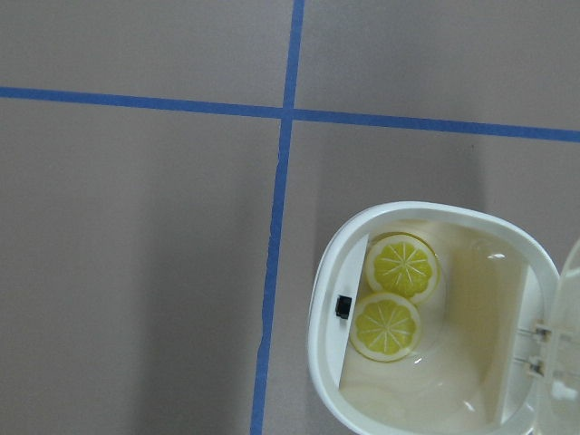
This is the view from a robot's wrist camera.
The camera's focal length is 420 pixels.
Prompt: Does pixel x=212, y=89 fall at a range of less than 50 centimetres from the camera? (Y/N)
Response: Y

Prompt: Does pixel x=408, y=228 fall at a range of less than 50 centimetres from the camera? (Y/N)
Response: Y

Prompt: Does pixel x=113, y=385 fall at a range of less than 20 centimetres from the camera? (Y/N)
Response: N

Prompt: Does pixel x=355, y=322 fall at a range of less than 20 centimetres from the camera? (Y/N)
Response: N

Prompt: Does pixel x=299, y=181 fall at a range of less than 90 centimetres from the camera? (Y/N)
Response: Y

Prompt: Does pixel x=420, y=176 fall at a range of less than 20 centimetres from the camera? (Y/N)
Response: N

